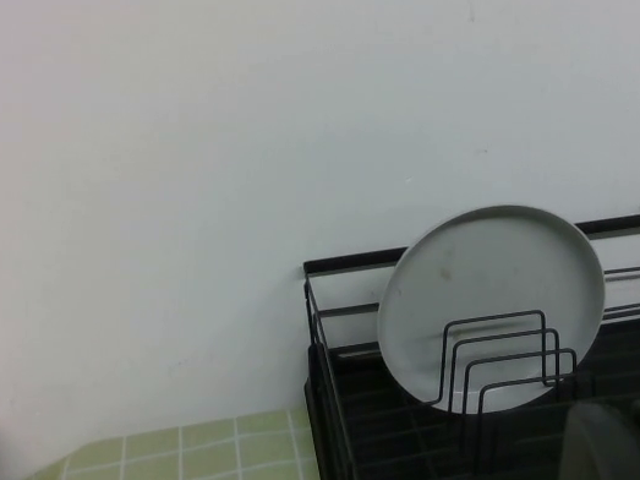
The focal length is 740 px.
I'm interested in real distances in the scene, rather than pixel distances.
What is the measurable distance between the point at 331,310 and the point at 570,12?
33.4cm

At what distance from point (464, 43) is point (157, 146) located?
265 mm

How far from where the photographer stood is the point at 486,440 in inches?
25.13

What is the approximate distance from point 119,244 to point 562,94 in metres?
0.405

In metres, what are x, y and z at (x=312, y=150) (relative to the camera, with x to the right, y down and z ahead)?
(-0.006, -0.077, 0.634)

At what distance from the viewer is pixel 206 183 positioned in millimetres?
633

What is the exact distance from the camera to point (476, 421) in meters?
0.663

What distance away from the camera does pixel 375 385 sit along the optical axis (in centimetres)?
72.4

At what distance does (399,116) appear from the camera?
2.075ft

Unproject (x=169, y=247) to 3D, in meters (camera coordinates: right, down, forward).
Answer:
(-0.133, 0.007, 0.655)

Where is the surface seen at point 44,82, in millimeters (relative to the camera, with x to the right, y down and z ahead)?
(-210, -120, 578)

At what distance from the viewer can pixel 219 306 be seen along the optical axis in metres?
0.689

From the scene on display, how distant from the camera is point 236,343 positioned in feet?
2.329

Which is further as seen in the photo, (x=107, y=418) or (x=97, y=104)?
(x=107, y=418)

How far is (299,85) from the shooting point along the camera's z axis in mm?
608

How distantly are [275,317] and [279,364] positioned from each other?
0.055 metres

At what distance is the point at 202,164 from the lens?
62.5cm

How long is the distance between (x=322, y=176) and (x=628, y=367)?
0.342 meters

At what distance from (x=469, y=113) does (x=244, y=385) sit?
33.9 centimetres
